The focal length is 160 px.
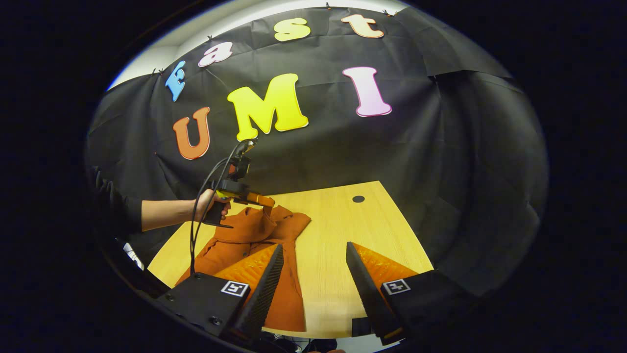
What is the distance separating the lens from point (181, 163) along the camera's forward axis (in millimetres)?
732

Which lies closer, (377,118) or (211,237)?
(211,237)

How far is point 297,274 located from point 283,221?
0.259m

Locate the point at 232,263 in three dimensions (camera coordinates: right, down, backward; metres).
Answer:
(-0.273, 0.316, -0.405)

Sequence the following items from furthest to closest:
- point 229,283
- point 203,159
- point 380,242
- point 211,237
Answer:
point 203,159 → point 211,237 → point 380,242 → point 229,283

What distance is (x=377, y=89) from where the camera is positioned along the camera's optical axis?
58.0 cm

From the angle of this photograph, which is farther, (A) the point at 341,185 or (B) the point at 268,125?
(A) the point at 341,185

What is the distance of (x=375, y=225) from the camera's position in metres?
0.502

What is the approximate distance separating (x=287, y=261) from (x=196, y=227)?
58.7 centimetres

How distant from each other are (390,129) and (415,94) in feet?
0.931

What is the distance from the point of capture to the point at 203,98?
22.87 inches

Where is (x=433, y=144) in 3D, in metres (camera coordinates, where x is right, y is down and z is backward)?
(0.666, -0.228, -0.668)

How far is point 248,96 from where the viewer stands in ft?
2.014

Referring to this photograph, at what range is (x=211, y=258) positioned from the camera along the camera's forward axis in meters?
0.418

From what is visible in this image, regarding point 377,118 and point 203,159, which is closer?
point 377,118

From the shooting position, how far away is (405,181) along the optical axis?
78.8 cm

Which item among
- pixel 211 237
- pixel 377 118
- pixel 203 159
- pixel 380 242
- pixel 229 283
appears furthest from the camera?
pixel 203 159

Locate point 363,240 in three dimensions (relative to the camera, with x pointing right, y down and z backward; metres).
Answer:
(0.155, 0.217, -0.447)

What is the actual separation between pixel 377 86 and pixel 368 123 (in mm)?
230

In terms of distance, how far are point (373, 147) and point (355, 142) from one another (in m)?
0.102

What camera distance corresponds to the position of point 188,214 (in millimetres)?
272

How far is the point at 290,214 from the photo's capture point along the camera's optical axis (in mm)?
633

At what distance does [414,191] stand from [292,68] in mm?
1017
